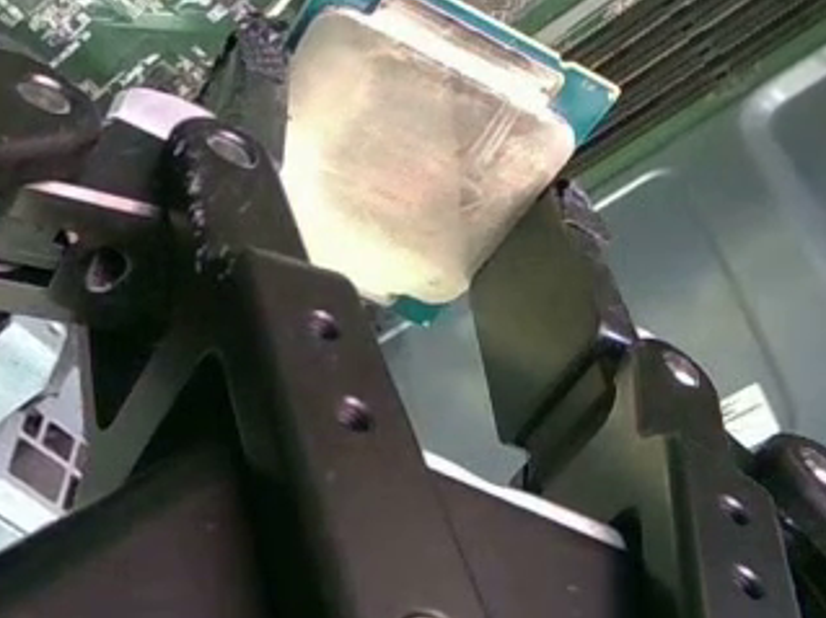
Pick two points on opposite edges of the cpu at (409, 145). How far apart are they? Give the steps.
True span ~ 3.9 cm
Endpoints: (285, 77), (523, 208)
Span in pixels = sqrt((523 - 285)**2 + (208 - 77)**2) = 272 px
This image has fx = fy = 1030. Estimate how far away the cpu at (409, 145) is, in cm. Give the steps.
Depth = focal length * true span / span in pixels = 1030 * 3.9 / 272 = 14.8 cm
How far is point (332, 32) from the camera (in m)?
0.136
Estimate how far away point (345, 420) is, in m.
0.079
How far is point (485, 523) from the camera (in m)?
0.086
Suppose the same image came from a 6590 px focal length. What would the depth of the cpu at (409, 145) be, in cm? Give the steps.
Depth = focal length * true span / span in pixels = 6590 * 3.9 / 272 = 94.5 cm
